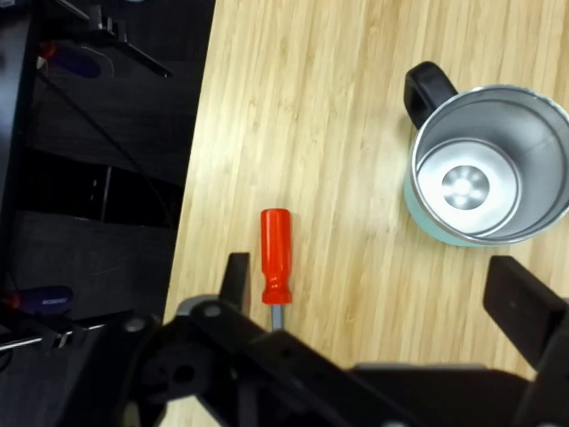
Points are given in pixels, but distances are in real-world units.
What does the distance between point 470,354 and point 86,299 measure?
1174 mm

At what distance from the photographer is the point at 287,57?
377 millimetres

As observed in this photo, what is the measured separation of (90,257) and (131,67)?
1.861 feet

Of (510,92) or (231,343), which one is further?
(510,92)

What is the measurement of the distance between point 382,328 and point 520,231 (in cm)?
12.7

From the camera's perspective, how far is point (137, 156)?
1.26 m

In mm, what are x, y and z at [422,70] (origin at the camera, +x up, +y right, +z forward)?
(96, 93, 290)

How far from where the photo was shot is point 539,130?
278 millimetres

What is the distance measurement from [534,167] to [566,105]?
0.218ft

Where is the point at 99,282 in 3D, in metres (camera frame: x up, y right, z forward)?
(-0.197, -0.527, 1.246)

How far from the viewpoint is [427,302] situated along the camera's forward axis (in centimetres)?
33.7

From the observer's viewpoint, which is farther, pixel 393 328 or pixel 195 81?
pixel 195 81

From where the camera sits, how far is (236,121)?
1.266 feet

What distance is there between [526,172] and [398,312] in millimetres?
139

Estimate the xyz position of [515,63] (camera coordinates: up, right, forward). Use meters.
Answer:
(0.115, 0.177, 0.332)

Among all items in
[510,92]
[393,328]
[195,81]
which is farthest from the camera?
[195,81]

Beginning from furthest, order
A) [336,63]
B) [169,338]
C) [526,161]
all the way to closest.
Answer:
[336,63] → [526,161] → [169,338]

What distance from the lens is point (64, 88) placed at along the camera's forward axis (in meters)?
1.33

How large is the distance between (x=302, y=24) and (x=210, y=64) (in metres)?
0.09

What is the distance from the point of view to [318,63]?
14.58 inches

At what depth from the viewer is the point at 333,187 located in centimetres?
36.0

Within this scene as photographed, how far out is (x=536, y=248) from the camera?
1.057 feet

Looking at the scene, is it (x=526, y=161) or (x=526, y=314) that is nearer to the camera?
(x=526, y=314)
